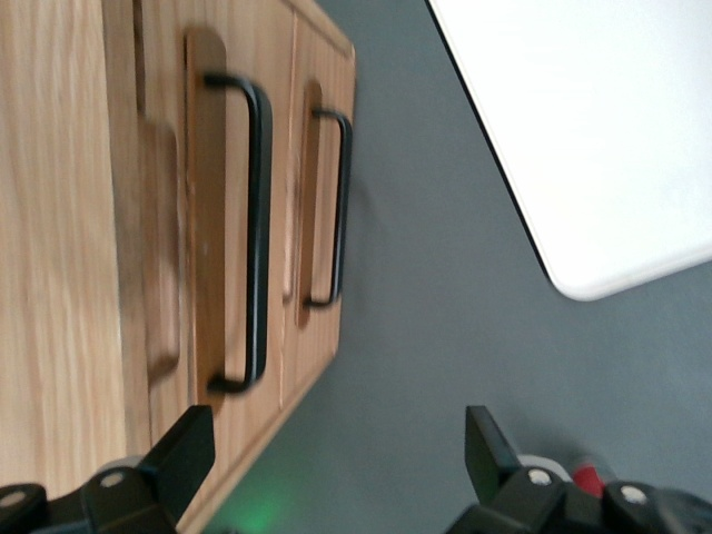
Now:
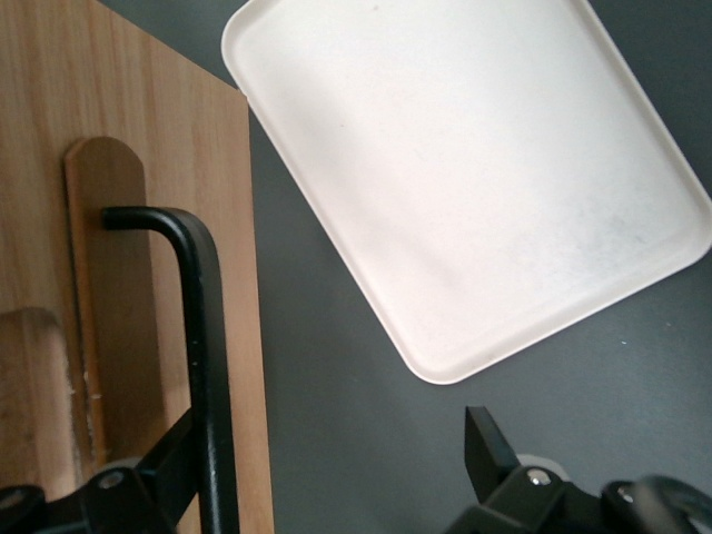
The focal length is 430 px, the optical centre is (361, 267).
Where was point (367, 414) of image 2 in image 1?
[501, 320]
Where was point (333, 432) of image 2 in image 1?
[466, 333]
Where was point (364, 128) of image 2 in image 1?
[546, 60]
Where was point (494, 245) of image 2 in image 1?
[650, 180]
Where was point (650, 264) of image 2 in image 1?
out of view
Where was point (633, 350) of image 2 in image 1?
out of view
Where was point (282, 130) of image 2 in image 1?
[464, 55]
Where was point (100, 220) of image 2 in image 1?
moved
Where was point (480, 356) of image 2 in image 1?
[616, 278]
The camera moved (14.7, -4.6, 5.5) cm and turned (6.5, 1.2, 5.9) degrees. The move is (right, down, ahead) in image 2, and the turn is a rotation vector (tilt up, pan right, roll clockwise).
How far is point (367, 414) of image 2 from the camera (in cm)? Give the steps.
Match in image 1: (501, 320)
Lens distortion: small
Without the rotation = (501, 320) rotated by (-6.5, -1.2, -5.9) degrees = (501, 355)
Parallax in x = 501 − 367 = 134 px
Pixels from centre = 501 − 361 = 140 px
Depth = (focal length × move right − pixels from centre × move ahead) / parallax = (430 × 14.7 − 140 × 5.5) / 134 = (6321 − 770) / 134 = 5551 / 134 = 41.4 cm
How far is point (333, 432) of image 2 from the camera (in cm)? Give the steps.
Match in image 1: (466, 333)
Lens distortion: small
Without the rotation = (466, 333) rotated by (-6.5, -1.2, -5.9) degrees = (468, 372)
Parallax in x = 468 − 333 = 135 px
Pixels from centre = 468 − 361 = 107 px
Depth = (focal length × move right − pixels from centre × move ahead) / parallax = (430 × 14.7 − 107 × 5.5) / 135 = (6321 − 588.5) / 135 = 5732.5 / 135 = 42.5 cm
